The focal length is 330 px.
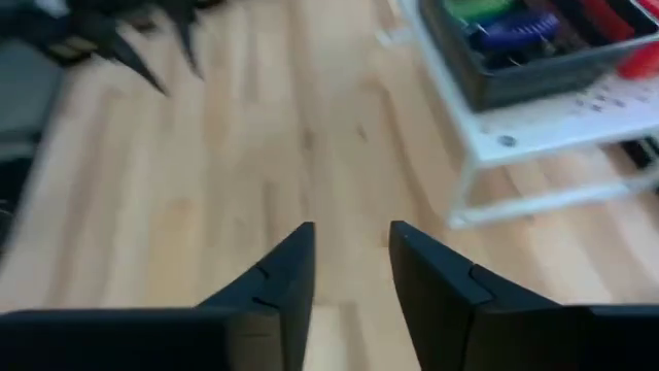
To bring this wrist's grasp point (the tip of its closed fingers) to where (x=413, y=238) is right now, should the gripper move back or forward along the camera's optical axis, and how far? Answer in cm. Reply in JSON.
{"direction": "back", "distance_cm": 1.7}

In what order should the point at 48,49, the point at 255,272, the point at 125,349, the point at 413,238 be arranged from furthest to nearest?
the point at 48,49 → the point at 413,238 → the point at 255,272 → the point at 125,349

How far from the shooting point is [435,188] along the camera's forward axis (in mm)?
376

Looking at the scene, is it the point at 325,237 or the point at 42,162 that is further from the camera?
the point at 42,162

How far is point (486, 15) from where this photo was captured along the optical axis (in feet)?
0.937

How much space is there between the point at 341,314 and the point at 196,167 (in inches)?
9.97

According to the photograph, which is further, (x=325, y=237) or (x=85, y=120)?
(x=85, y=120)

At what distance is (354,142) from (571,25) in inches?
9.22

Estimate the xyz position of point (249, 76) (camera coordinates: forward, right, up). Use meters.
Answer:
(0.491, -0.114, 0.157)

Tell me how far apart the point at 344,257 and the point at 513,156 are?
189 mm

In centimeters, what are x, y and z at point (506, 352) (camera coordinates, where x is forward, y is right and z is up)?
(5.1, 2.8, -2.6)

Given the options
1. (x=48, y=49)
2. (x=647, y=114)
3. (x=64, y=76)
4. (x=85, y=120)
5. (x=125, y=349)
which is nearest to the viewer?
(x=125, y=349)

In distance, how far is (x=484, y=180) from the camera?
374 mm

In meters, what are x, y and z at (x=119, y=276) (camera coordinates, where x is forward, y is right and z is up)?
(0.368, -0.230, -0.103)

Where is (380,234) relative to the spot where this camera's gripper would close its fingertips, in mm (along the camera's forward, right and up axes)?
(249, 46, -35)

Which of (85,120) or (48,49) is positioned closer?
(48,49)

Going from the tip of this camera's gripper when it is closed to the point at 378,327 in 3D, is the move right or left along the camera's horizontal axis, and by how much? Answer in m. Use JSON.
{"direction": "right", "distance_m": 0.038}

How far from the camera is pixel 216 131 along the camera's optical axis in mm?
448

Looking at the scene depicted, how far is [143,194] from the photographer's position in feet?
1.361

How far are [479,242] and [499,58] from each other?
179mm

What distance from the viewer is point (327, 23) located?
0.527m

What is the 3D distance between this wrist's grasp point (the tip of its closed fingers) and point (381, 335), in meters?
0.241

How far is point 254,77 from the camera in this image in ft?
1.602

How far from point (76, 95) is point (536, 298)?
642 millimetres

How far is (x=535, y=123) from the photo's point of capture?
0.242m

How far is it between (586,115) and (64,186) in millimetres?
569

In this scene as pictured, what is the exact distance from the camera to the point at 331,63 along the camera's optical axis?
1.590 ft
